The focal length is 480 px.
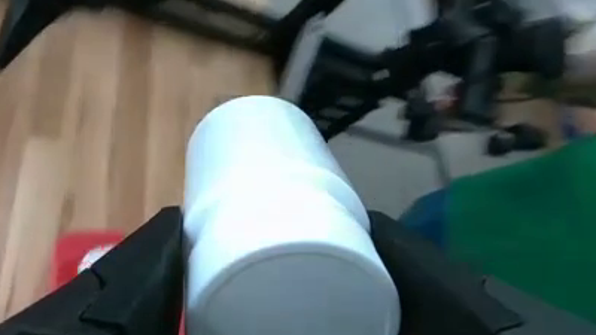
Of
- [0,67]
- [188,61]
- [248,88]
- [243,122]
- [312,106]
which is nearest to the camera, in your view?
[243,122]

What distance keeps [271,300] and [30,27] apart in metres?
0.387

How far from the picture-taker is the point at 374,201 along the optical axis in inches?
81.59

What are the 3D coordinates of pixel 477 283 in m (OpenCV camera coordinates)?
(0.026, 0.017, 0.076)

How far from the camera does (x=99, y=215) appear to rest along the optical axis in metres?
0.482

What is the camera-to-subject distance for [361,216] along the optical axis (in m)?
0.097

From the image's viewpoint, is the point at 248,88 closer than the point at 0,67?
No

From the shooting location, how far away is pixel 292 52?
27.78 inches

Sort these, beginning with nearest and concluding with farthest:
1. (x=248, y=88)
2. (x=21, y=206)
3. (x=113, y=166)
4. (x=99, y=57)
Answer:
(x=21, y=206), (x=113, y=166), (x=99, y=57), (x=248, y=88)

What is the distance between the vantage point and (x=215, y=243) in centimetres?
8.0

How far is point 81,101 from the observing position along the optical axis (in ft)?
1.698

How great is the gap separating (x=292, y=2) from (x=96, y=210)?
1.628ft

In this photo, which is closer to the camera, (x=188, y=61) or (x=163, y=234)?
(x=163, y=234)

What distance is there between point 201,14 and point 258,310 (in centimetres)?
65.6

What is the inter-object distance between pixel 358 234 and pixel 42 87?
0.514m

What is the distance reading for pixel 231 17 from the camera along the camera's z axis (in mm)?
706

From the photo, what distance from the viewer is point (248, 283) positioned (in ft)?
0.246

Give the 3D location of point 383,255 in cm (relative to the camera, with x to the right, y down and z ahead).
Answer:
(1.5, 1.6, 9.3)

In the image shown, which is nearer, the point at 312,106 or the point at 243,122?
the point at 243,122

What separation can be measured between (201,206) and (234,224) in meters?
0.014

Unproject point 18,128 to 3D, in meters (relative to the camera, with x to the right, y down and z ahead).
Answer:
(-0.288, -0.040, 0.464)

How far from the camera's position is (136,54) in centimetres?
58.9
